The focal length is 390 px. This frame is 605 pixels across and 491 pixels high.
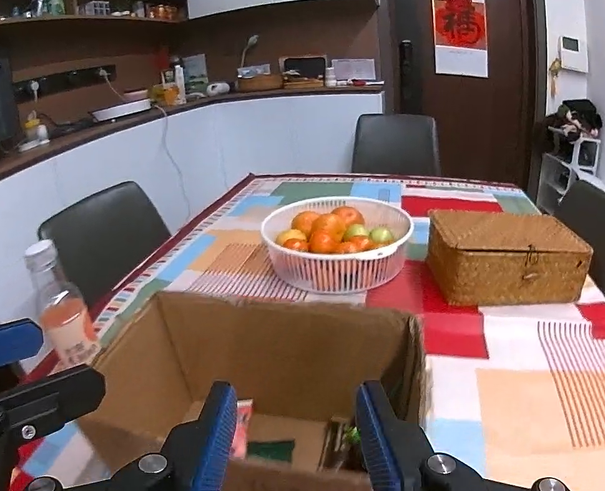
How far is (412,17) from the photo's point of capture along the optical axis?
78.09 inches

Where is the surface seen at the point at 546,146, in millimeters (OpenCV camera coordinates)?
(1459, -632, 1933)

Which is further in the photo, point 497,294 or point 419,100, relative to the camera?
point 419,100

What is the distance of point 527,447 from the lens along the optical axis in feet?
0.990

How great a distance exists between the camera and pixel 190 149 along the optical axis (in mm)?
1788

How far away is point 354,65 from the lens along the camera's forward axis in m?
1.994

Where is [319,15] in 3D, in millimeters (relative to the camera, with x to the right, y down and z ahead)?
(101, -1336, 1937)

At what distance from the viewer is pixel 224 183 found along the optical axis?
2.162m

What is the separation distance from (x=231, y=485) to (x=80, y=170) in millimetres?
1223

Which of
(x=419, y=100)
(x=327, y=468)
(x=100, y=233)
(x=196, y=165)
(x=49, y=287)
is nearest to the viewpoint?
(x=327, y=468)

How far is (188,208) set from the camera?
5.922 ft

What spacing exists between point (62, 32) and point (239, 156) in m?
1.205

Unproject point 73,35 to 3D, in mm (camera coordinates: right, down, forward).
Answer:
(-1057, -1028, 1388)

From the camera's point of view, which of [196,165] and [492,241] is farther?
[196,165]

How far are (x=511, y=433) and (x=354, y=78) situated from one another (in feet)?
6.721

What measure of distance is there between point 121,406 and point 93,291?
66.5 cm

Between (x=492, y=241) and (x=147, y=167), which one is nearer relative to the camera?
(x=492, y=241)

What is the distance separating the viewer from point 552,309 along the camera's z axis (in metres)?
0.503

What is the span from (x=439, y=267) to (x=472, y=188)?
598 mm

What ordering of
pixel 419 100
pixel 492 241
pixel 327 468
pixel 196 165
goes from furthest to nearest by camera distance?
pixel 419 100 > pixel 196 165 > pixel 492 241 > pixel 327 468

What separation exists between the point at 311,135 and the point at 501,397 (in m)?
1.805

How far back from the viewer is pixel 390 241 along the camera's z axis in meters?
0.655

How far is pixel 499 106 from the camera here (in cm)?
208.7
